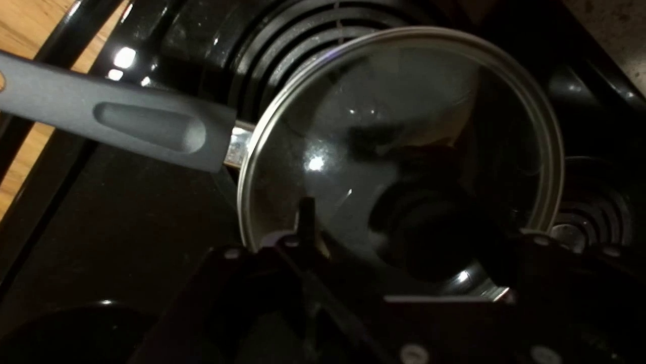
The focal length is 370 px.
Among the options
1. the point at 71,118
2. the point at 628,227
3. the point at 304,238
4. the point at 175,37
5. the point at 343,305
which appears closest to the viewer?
the point at 343,305

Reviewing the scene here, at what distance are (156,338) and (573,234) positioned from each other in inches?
14.91

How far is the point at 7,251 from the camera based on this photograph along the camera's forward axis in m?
0.289

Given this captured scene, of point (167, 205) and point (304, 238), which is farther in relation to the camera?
point (167, 205)

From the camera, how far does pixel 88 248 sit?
0.304m

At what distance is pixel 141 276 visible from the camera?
12.56 inches

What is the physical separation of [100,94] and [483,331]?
0.182 m

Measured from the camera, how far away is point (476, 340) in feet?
0.273

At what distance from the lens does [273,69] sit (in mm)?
270

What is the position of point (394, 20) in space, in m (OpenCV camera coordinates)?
(0.049, -0.116, 0.265)

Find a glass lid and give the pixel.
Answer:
[454,85]

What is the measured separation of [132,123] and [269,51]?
118 millimetres

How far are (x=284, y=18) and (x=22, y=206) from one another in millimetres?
240

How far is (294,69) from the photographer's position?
10.68 inches

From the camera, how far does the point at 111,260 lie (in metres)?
0.310

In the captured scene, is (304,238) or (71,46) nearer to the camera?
(304,238)

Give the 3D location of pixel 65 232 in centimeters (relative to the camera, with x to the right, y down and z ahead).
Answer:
(-20.8, 4.0, 29.6)

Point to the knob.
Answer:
[431,227]

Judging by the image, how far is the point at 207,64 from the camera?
0.879 feet
